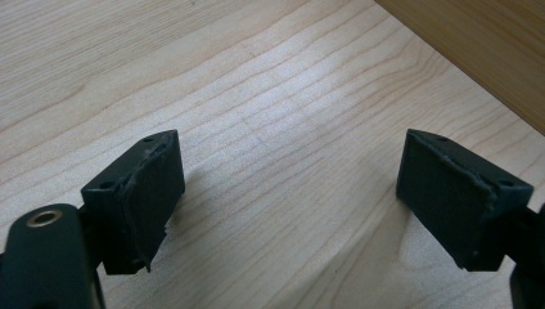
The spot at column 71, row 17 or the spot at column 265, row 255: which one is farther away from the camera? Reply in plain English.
Probably the spot at column 71, row 17.
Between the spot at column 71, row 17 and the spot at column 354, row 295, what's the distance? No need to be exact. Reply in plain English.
Just about 173 mm.
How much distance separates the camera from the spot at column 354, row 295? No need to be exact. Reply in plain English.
It's roughly 87 mm from the lens.
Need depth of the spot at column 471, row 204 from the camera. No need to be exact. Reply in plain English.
64 mm, roughly.
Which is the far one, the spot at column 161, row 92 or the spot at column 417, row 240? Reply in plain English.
I'd go with the spot at column 161, row 92.
